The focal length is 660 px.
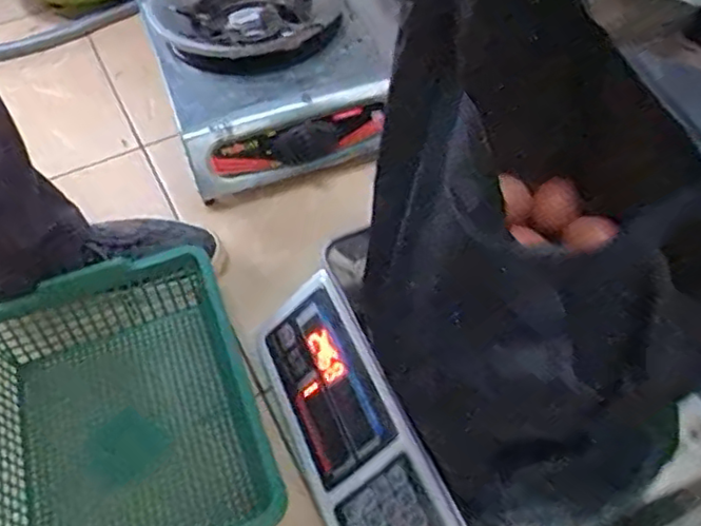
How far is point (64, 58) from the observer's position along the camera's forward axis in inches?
38.84

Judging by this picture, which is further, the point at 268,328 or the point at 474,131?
the point at 268,328

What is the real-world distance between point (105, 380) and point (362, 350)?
0.276 metres

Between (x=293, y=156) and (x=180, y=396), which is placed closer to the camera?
(x=180, y=396)

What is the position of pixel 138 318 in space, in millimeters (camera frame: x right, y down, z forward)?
(-220, 57, 692)

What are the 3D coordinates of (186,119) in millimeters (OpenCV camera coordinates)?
(-193, -169, 775)

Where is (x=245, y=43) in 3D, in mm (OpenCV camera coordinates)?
(-135, -280, 837)

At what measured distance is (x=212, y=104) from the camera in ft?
2.541

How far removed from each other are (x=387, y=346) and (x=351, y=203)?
0.328m

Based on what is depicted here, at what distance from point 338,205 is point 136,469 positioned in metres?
0.401

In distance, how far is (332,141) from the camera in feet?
2.542

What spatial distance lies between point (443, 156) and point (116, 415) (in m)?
0.423

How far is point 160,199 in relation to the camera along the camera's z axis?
0.851 m

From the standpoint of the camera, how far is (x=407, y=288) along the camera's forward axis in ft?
1.710

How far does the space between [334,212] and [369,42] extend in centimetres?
22.5

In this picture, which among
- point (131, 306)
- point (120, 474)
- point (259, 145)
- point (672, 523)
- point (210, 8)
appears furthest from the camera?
point (210, 8)

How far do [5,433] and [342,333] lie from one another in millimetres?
322

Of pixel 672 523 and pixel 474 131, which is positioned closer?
pixel 474 131

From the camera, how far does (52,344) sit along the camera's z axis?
2.186 feet

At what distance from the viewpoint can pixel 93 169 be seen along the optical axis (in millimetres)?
877

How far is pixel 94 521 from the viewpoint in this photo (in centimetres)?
58.1

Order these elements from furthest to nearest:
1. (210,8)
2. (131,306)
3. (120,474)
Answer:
1. (210,8)
2. (131,306)
3. (120,474)

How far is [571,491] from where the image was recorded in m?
0.488
